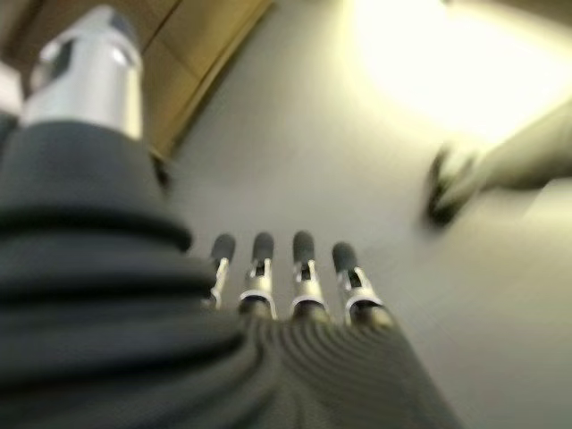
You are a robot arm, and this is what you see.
How far does the spot at column 460, row 215 lie from the point of view of this shot? -> Depth: 17.1 inches.
Determine whether the spot at column 344, row 237 is positioned at a distance of less than 8 inches from the camera. -> No.
Camera-to-spot at column 249, row 234 range? -> 21.3 inches.
I'd like the distance from the camera to the spot at column 441, row 170. -> The depth is 17.3 inches.
Estimate depth: the spot at column 33, row 54. -> The spot at column 33, row 54 sits about 11.9 inches away.
Depth of the spot at column 222, row 78 from the viewer? -> About 22.9 inches from the camera.
the spot at column 244, row 30 further than 10 inches from cam -> Yes.
how far is it the spot at column 33, row 54 to the spot at column 244, row 30 -> Best guess: 15.0 inches.
